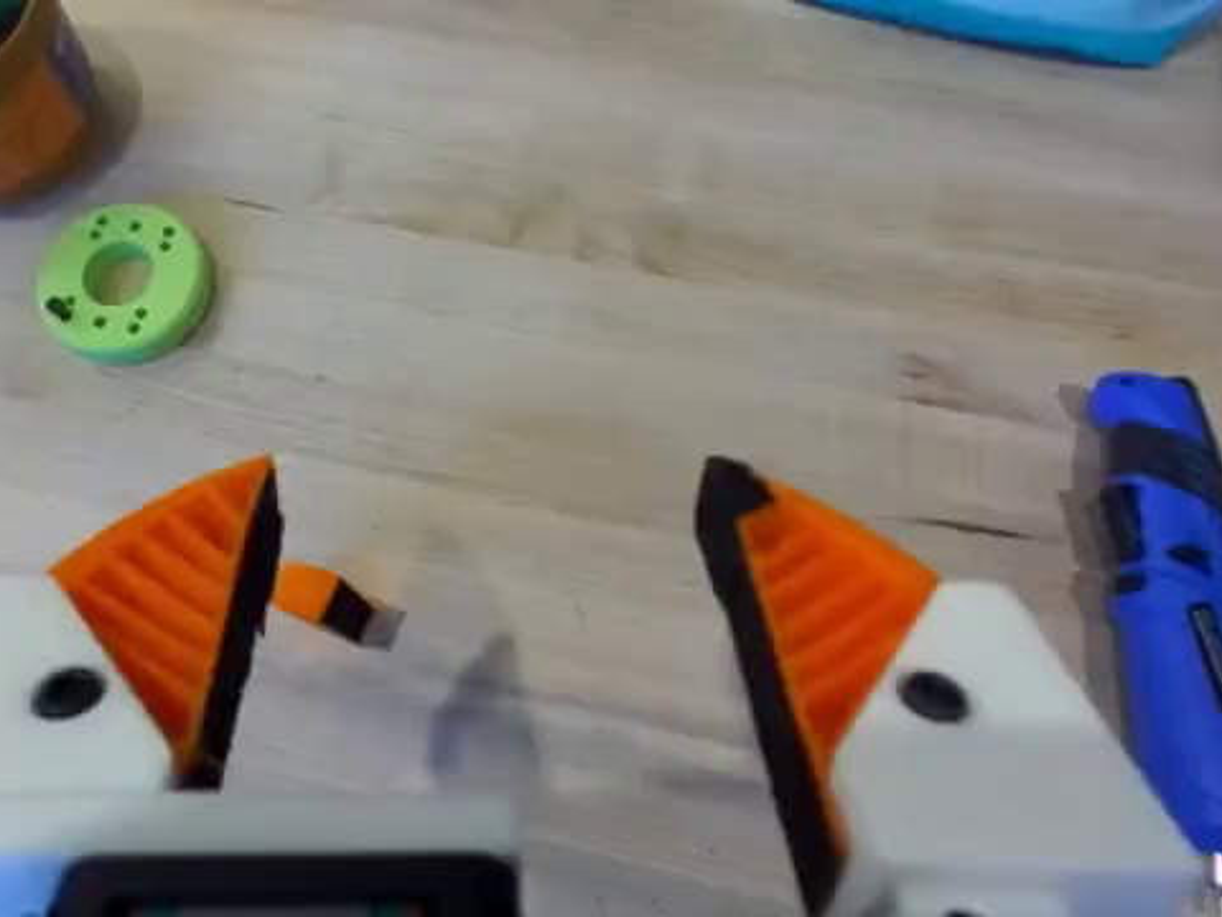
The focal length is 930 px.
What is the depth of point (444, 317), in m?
0.489
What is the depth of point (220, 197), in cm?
52.2
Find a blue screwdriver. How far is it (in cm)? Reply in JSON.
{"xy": [1162, 612], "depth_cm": 38.5}
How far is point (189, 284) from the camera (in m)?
0.482
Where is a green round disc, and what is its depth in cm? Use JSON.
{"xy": [126, 281], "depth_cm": 50.3}
